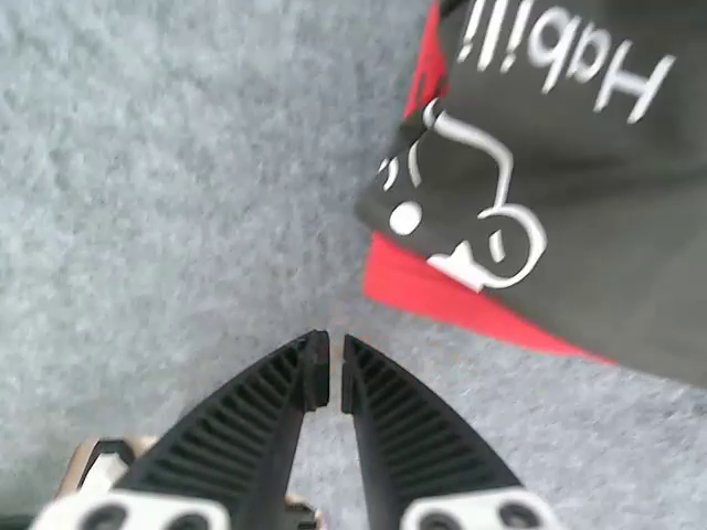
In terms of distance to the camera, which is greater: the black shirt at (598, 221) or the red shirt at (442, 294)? the red shirt
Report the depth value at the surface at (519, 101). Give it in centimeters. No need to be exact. 14 centimeters
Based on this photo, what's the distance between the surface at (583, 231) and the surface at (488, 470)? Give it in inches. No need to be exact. 4 inches
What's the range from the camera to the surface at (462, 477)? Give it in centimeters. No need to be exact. 8 centimeters
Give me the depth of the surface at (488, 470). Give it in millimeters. 85 millimeters
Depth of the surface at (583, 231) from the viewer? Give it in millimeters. 166 millimeters
